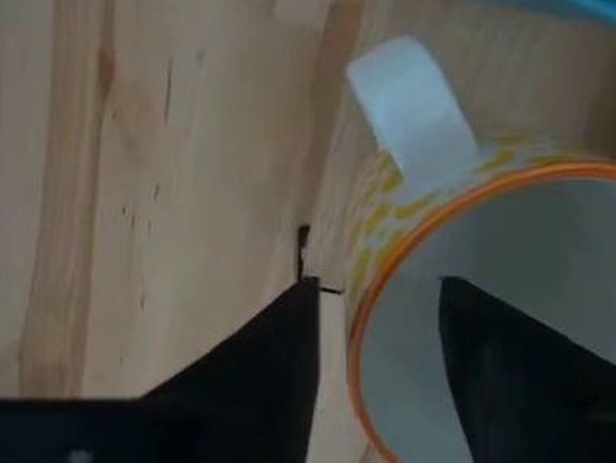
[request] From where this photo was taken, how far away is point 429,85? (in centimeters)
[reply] 10.5 centimeters
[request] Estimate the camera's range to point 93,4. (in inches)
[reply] 8.6 inches
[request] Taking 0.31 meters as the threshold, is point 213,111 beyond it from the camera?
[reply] No
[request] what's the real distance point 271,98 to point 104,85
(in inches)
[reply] 2.9 inches
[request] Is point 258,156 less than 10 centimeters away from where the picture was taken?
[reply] No
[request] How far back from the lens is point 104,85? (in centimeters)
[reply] 23.1 centimeters
